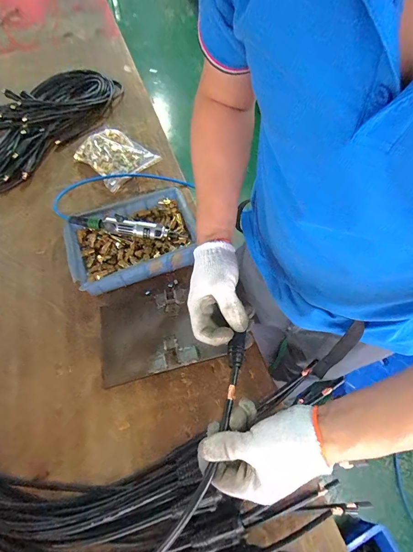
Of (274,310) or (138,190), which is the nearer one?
(274,310)

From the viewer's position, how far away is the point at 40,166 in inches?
38.31

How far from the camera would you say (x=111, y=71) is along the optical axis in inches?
48.43

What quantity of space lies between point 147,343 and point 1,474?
33.8cm

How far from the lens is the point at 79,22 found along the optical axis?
151.5 centimetres

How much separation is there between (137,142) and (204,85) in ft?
2.101

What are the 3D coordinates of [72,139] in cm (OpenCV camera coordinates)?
(-46.2, -47.1, 104.0)

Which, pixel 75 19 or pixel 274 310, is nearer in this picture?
pixel 274 310

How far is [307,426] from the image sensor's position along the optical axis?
31.0 centimetres

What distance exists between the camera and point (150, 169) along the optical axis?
0.941m

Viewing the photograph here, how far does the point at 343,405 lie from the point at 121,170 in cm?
85.6

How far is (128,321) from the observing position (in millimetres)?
687

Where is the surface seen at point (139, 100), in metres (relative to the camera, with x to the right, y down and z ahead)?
(-0.249, -0.653, 1.121)

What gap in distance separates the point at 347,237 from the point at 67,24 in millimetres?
1925

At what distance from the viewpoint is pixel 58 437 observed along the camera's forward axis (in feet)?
1.884

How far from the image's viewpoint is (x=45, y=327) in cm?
68.1

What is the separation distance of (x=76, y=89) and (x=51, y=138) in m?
0.294

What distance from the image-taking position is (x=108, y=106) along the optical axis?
1119 mm

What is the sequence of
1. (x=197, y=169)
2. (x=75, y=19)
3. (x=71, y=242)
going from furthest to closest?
(x=75, y=19) → (x=71, y=242) → (x=197, y=169)

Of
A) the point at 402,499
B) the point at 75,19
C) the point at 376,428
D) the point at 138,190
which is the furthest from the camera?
the point at 75,19

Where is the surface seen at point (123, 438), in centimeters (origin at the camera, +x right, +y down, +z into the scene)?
(-15.7, 30.5, 56.6)

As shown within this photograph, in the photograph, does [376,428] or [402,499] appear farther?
[402,499]

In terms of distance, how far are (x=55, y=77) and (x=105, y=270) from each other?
1007 mm
